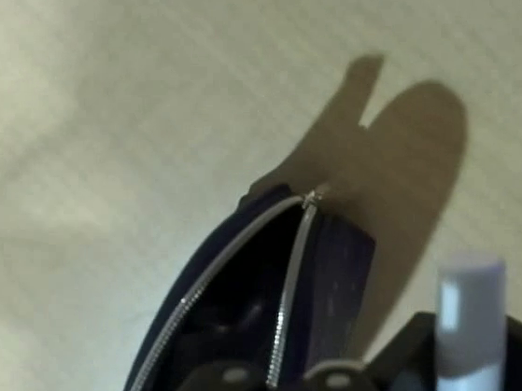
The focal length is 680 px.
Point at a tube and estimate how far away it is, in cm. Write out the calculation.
Location: (471, 348)
Opposite edges: (436, 374), (504, 374)
Size in pixels = 504 - 436 = 68 px
True size ≈ 1.6 cm
Depth = focal length · true size / size in pixels = 680 · 1.6 / 68 = 16.0 cm
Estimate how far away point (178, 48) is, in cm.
28.4
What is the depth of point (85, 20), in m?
0.287
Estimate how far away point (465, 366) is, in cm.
15.5
